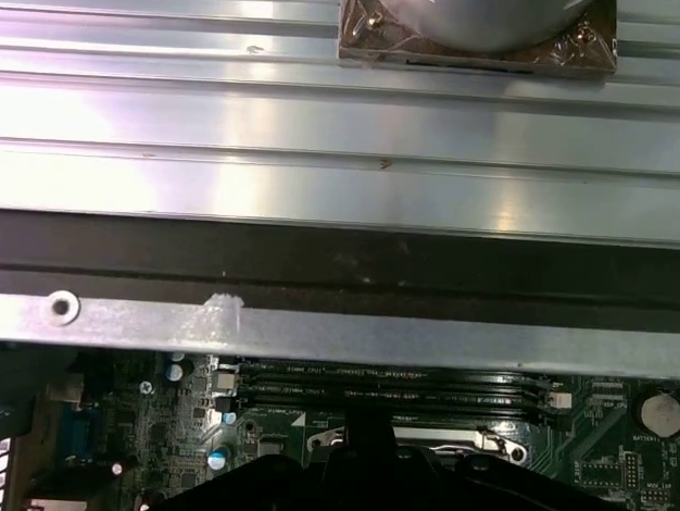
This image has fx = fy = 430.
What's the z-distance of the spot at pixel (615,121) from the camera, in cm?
24.9 cm.
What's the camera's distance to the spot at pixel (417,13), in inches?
9.3 in.
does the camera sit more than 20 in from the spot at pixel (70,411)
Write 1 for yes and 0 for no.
0
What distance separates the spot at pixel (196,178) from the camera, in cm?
24.4 cm.
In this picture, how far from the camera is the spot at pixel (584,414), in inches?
8.0 in.
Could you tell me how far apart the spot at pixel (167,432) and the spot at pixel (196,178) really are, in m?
0.133 m.
